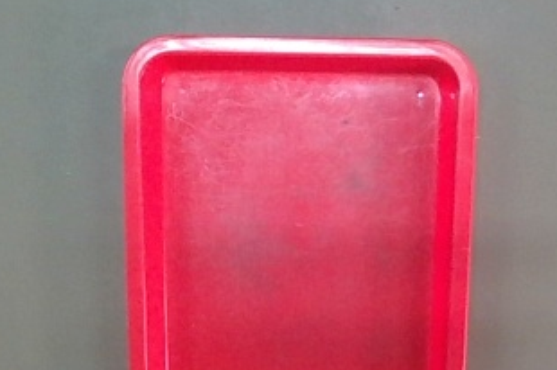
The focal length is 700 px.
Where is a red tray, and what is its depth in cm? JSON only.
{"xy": [299, 169], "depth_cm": 55.3}
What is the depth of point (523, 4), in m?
0.535
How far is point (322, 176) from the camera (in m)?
0.554
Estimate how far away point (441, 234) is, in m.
0.552
